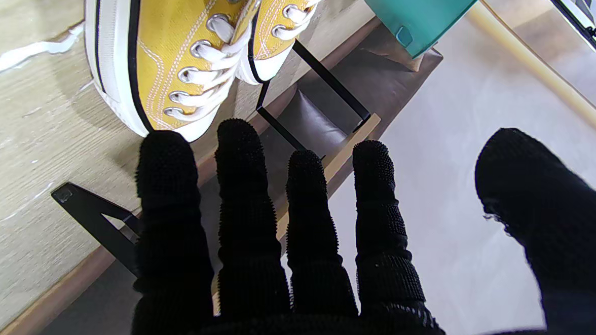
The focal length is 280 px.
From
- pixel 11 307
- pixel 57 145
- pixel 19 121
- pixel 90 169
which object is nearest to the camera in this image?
pixel 19 121

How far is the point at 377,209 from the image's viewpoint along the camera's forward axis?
0.112 meters

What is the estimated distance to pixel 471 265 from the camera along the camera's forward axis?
57.3 cm

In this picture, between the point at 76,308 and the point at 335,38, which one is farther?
the point at 335,38

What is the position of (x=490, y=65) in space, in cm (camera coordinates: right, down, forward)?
(53.4, -28.2, 74.4)

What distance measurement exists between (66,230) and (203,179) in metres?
0.221

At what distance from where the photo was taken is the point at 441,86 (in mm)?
684

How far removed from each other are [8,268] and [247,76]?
285mm

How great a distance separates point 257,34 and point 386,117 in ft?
1.567

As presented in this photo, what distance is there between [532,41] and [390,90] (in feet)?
1.655

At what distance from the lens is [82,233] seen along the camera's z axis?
331 mm

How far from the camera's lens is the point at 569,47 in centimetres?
77.1

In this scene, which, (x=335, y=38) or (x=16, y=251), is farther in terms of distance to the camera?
(x=335, y=38)

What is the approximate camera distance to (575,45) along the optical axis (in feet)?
2.542

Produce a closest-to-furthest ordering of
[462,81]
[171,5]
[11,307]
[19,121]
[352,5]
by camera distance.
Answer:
1. [171,5]
2. [19,121]
3. [11,307]
4. [352,5]
5. [462,81]

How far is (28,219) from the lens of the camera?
0.755ft

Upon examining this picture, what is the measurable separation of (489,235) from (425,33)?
1.545 feet

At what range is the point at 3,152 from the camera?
161 mm

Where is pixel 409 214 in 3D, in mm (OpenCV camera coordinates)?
(230, 96, 565)

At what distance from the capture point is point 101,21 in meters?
0.129

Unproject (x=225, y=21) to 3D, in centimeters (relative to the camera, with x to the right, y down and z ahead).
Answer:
(-3.6, -7.4, 13.9)

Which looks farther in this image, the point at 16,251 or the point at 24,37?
the point at 16,251

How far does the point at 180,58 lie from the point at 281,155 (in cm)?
39.9
